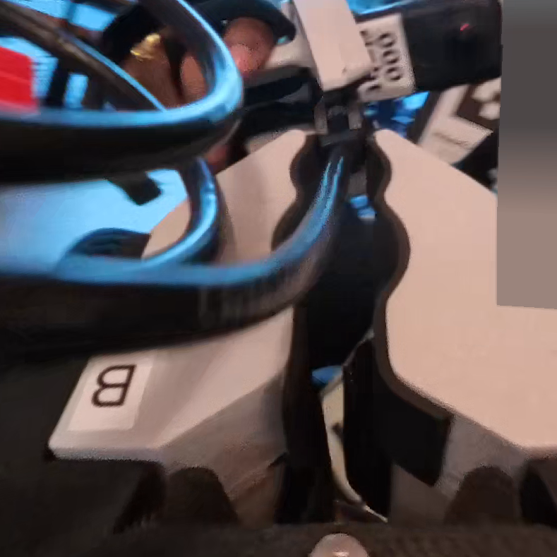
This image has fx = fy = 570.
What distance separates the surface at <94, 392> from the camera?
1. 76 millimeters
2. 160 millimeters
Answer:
1
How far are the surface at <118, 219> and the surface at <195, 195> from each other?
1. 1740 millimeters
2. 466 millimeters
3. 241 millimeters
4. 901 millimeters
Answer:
2
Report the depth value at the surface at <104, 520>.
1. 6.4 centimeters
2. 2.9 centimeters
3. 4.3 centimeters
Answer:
1
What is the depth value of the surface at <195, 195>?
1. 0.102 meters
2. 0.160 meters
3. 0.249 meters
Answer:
1
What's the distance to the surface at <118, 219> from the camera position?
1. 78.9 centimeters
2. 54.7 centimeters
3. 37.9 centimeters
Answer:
2
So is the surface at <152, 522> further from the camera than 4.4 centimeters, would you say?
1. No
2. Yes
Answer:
2
